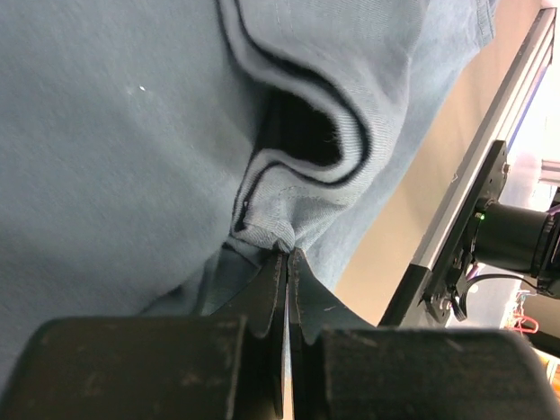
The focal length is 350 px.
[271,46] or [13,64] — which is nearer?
[13,64]

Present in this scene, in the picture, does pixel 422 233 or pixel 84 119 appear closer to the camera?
pixel 84 119

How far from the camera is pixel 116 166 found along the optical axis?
0.284 feet

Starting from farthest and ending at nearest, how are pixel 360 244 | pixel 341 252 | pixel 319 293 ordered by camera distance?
1. pixel 360 244
2. pixel 341 252
3. pixel 319 293

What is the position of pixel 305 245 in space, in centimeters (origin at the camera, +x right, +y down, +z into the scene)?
(1.0, 1.4, 14.4)

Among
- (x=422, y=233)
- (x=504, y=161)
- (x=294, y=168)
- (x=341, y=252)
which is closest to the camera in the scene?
(x=294, y=168)

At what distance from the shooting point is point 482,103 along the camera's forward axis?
32.0cm

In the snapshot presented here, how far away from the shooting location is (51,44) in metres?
0.071

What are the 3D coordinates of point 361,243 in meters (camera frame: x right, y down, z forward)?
(0.049, 0.020, 0.210)

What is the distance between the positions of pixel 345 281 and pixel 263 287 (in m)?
0.119

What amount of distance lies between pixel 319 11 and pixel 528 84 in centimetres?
43.6

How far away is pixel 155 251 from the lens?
98 mm

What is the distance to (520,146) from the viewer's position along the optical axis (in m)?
0.464

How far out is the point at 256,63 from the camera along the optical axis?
0.108 meters

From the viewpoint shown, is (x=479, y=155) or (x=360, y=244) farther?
(x=479, y=155)

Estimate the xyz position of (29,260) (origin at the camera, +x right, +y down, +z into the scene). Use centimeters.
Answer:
(-5.7, 1.1, 7.9)

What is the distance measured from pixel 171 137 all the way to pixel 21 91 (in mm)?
33

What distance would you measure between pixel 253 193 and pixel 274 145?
0.062 feet

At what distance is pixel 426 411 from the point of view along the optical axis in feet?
0.093

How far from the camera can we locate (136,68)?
0.084 meters

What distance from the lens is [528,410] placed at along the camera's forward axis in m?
0.028

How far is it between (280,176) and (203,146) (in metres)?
0.029

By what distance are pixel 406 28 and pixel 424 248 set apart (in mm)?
201
